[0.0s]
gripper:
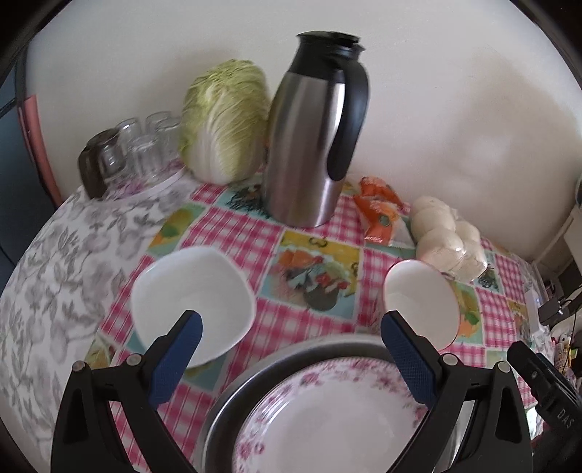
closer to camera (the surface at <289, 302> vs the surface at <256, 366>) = The surface at <256, 366>
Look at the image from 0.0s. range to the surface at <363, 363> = 16.8 cm
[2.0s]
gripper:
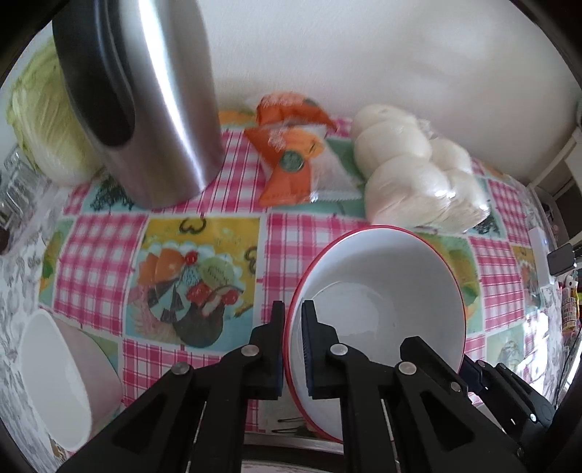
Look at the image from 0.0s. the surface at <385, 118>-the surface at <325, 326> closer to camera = The surface at <325, 326>
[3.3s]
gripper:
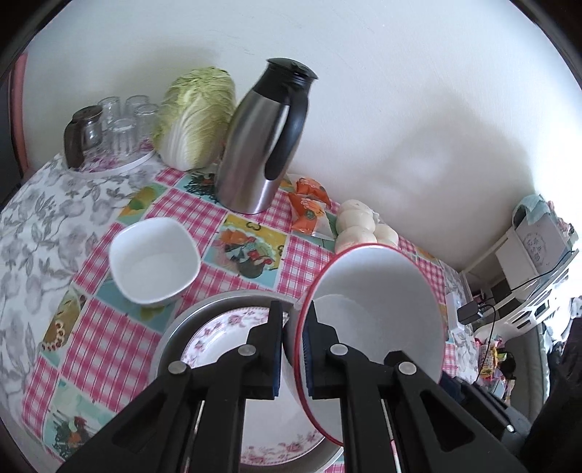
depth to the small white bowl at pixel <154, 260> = 28.1 cm
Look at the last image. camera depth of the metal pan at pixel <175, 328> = 19.5 cm
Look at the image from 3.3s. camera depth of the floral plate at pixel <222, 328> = 23.1 cm
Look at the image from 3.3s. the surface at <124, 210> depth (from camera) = 30.1 cm
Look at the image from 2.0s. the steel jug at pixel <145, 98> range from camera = 9.7 cm
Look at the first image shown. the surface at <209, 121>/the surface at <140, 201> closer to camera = The surface at <209, 121>
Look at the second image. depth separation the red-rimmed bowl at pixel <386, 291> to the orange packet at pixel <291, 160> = 2.9 cm
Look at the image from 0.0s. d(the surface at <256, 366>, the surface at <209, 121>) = 29.5 cm
